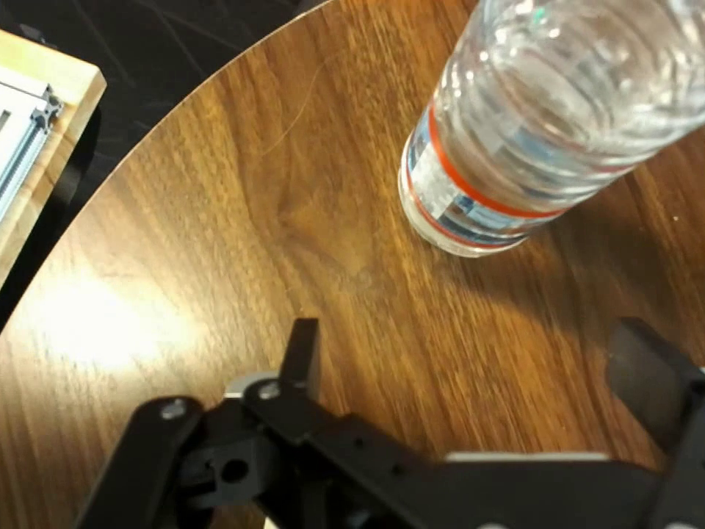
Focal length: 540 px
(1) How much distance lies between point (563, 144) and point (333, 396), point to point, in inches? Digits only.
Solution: 6.0
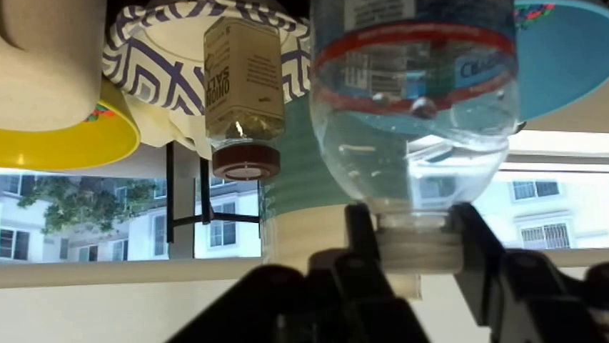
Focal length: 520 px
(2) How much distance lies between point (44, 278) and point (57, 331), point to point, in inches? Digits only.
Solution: 3.1
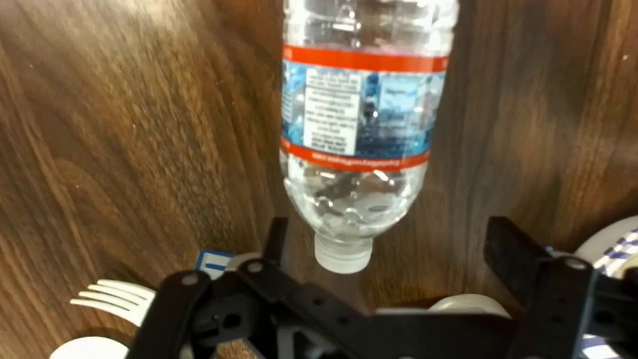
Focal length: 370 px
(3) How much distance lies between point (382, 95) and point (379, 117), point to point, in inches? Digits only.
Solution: 0.3
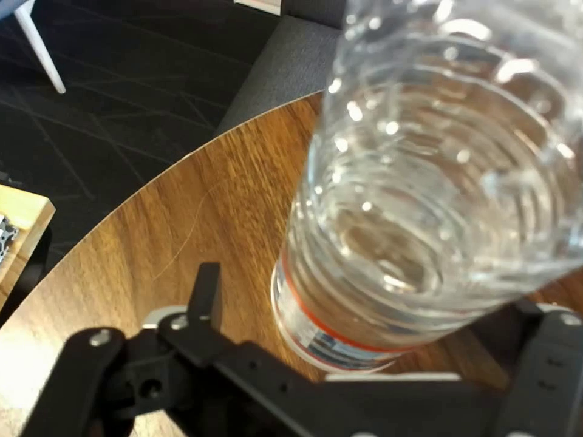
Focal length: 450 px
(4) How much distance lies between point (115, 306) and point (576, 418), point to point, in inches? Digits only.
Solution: 7.7
